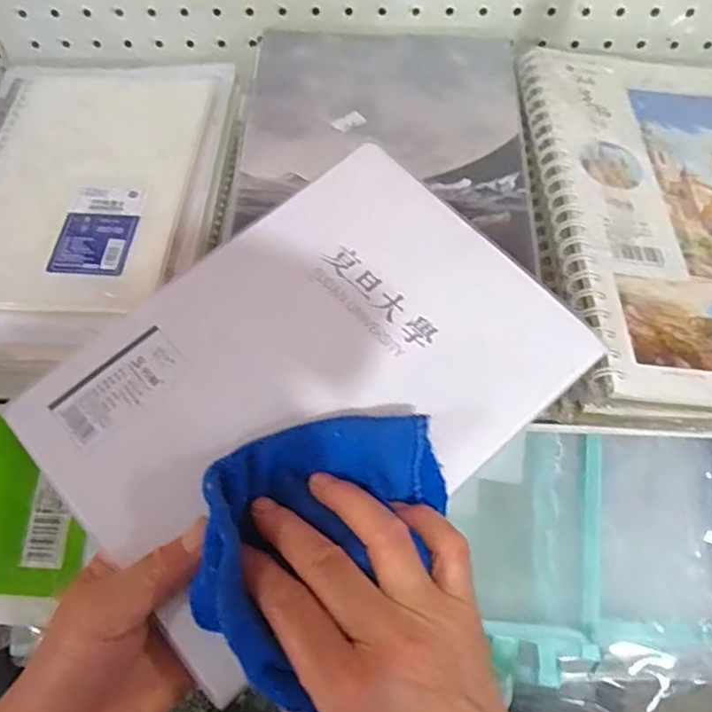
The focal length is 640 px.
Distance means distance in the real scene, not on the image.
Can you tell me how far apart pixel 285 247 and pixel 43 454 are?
162 millimetres

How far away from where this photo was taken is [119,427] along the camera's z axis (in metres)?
0.311

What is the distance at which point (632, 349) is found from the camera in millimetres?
358

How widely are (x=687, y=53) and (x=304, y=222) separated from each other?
360mm

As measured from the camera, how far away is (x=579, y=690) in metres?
0.550

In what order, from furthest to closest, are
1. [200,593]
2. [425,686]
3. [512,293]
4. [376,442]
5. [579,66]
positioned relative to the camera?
1. [579,66]
2. [512,293]
3. [376,442]
4. [200,593]
5. [425,686]

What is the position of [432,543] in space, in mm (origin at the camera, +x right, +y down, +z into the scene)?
(31, 81, 277)

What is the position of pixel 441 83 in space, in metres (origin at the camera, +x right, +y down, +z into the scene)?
(0.055, -0.185, 0.451)

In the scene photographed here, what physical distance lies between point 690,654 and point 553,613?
10.9 cm

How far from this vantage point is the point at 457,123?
0.435m

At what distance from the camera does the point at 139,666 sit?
285 mm

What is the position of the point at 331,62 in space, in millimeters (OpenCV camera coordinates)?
(-20, -208, 465)

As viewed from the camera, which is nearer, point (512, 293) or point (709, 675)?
point (512, 293)

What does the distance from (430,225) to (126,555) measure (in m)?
0.230

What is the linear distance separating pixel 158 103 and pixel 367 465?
320 mm

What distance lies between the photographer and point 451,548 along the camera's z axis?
10.84 inches

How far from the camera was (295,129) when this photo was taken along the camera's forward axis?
42.2cm

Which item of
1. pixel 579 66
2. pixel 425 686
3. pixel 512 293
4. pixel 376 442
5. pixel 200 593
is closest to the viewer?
pixel 425 686

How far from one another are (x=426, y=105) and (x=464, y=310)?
6.96 inches

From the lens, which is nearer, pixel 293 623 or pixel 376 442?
pixel 293 623

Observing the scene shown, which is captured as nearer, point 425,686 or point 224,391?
point 425,686

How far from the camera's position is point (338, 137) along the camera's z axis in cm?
42.5

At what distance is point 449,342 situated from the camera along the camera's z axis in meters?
0.335
